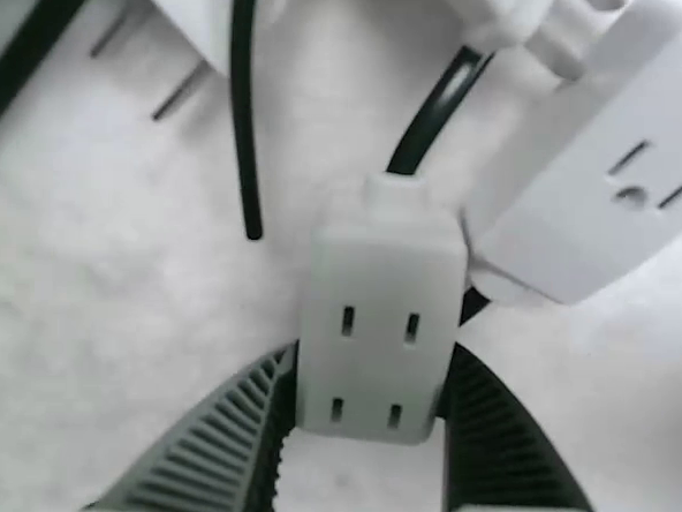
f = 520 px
[INFO] the spot at pixel (174, 459)-the spot at pixel (203, 353) closer to camera: The spot at pixel (174, 459)
[INFO] the twin-pair outlet block at (377, 298)-the spot at pixel (203, 316) closer to camera: The twin-pair outlet block at (377, 298)
[INFO] the spot at pixel (10, 255)-the spot at pixel (334, 290) closer to camera: The spot at pixel (334, 290)
[INFO] the spot at pixel (326, 369) depth estimate: 0.101 metres
[INFO] true distance the twin-pair outlet block at (377, 298) to the spot at pixel (174, 459): 0.043 metres
[INFO] the spot at pixel (365, 420) ↔ the spot at pixel (10, 255) distance: 0.083 metres
